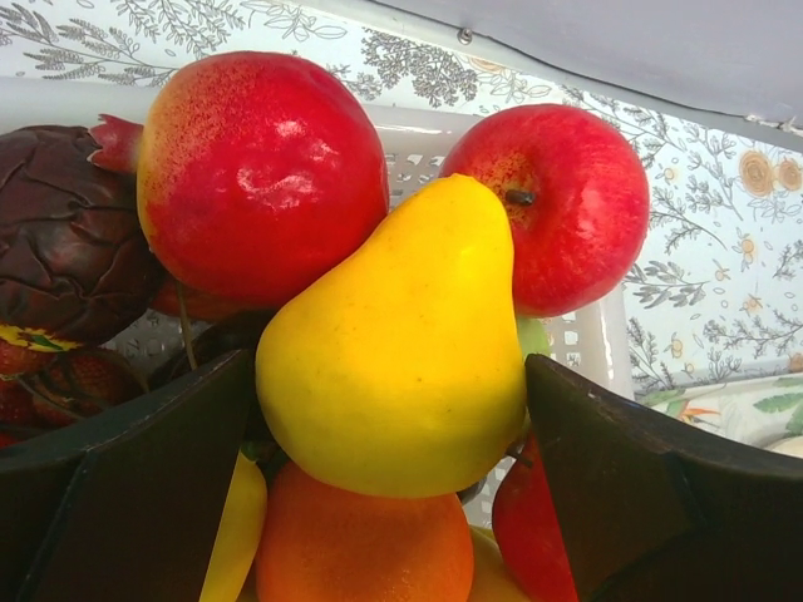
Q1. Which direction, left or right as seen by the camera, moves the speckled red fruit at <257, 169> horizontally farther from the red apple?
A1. Left

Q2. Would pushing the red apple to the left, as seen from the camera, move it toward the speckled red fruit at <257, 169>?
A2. Yes

